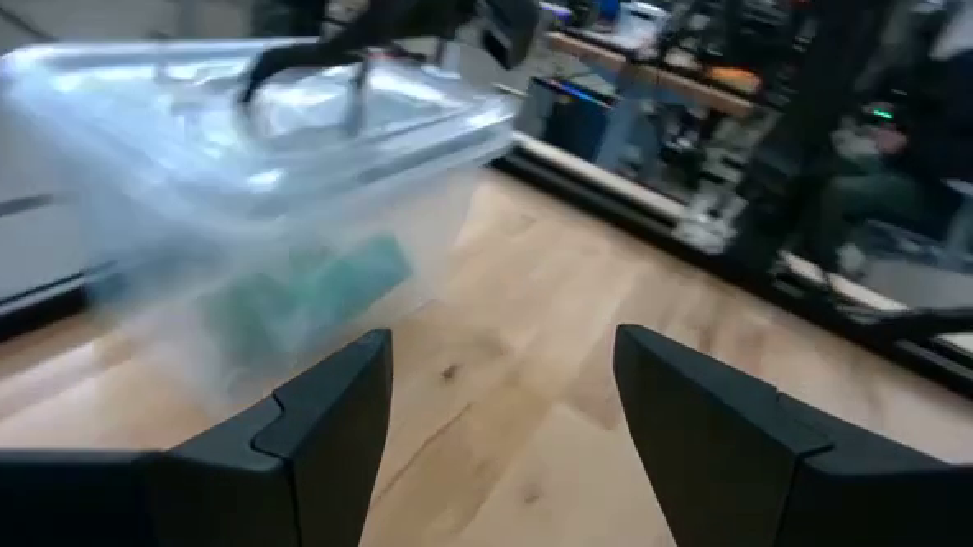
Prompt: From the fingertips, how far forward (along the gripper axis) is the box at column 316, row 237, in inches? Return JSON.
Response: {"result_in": 5.4}

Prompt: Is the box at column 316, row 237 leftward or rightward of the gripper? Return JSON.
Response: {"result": "left"}

